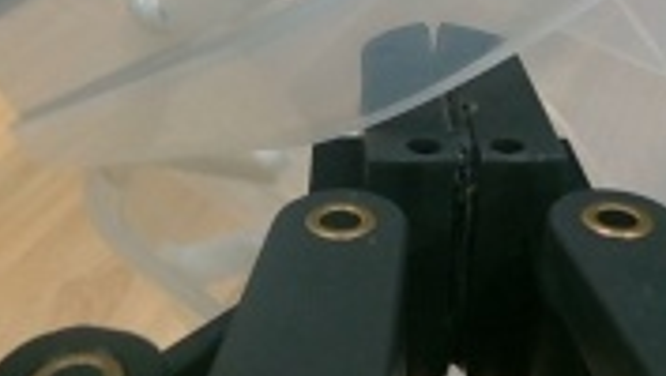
Looking at the point at (427, 250) and the point at (656, 325), the one further back is the point at (427, 250).
The distance between the lens and the point at (80, 265) is 32 centimeters.
The direct distance between the point at (114, 189) and the point at (302, 362) works out to 29 centimeters.
The point at (302, 362) and the point at (498, 193) differ in depth, and the closer of them is the point at (302, 362).
